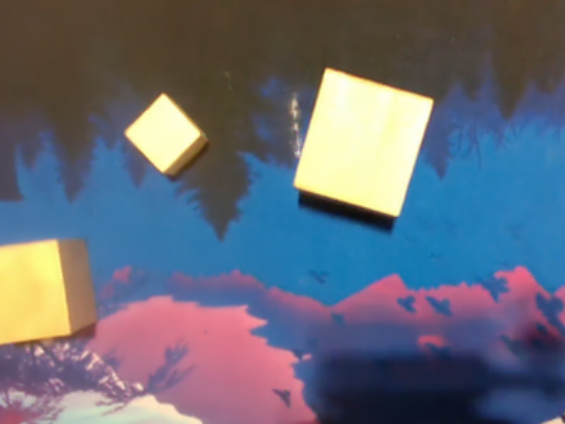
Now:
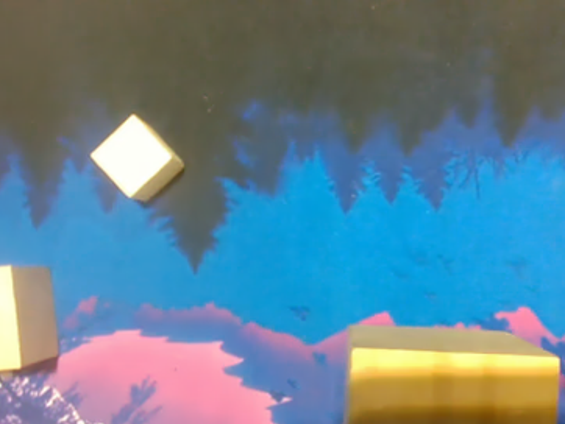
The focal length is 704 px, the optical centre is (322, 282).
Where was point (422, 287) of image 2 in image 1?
[430, 250]
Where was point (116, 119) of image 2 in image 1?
[145, 98]
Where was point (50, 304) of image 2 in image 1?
[88, 274]
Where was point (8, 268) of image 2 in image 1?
[54, 242]
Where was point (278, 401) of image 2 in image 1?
[300, 358]
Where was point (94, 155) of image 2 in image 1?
[128, 133]
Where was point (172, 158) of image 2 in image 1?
[200, 134]
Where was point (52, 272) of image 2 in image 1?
[87, 244]
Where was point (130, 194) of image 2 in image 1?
[163, 169]
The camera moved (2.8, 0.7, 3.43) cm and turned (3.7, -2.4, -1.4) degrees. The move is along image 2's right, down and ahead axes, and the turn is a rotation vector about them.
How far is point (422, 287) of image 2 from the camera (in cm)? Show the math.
Same point in image 1: (430, 250)
Lens distortion: small
Corrected for the turn = (430, 250) rotated by (-3.7, 2.4, 1.4) degrees = (461, 298)
Disparity in x = 461 - 422 = 39 px
Pixels from centre = 461 - 322 = 139 px
Depth = (focal length · move right - pixels from centre · move ahead) / disparity = (704 · 2.8 - 139 · 3.43) / 39 = (1971.2 - 476.77) / 39 = 1494.43 / 39 = 38.3 cm
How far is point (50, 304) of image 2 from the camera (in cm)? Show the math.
Same point in image 1: (88, 274)
Lens distortion: small
Corrected for the turn = (88, 274) rotated by (-3.7, 2.4, 1.4) degrees = (120, 314)
Disparity in x = 120 - 50 = 70 px
Pixels from centre = 120 - 322 = -202 px
Depth = (focal length · move right - pixels from centre · move ahead) / disparity = (704 · 2.8 - (-202) · 3.43) / 70 = (1971.2 - (-692.86)) / 70 = 2664.06 / 70 = 38.1 cm
